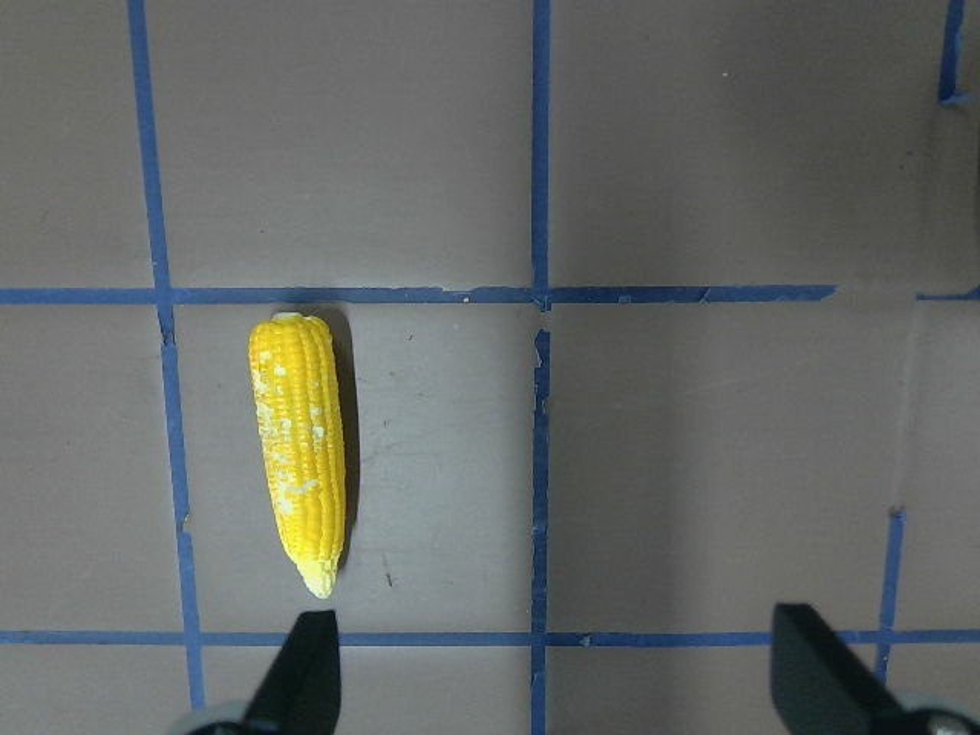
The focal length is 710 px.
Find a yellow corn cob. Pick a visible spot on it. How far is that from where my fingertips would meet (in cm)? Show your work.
Where the fingertips would meet: at (549, 625), depth ≈ 16.0 cm
Yellow corn cob: at (291, 348), depth ≈ 42.9 cm
Ahead = object depth - fingertip depth = 42.9 - 16.0 = 26.9 cm
Right of the fingertips ≈ -13.5 cm
Down from the fingertips ≈ -7.1 cm
Total distance = √(ahead² + right² + down²) = √(26.9² + (-13.5)² + (-7.1)²) = 30.9 cm
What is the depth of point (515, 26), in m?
0.42
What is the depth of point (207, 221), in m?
0.45
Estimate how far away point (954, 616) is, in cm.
49.4
